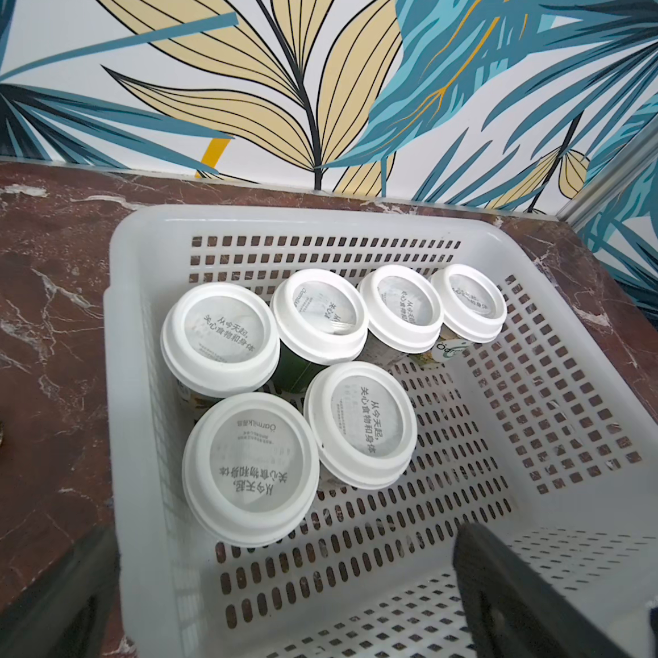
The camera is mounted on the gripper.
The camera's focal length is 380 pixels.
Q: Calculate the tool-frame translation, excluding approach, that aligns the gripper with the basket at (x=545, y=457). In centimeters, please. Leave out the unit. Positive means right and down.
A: [+21.9, +15.0]
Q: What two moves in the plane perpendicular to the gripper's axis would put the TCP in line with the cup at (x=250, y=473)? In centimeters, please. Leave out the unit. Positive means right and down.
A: [-1.8, +6.5]
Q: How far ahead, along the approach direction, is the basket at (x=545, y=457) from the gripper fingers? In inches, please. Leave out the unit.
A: 6.9
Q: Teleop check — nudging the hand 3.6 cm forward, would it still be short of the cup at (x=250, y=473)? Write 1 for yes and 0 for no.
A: 1
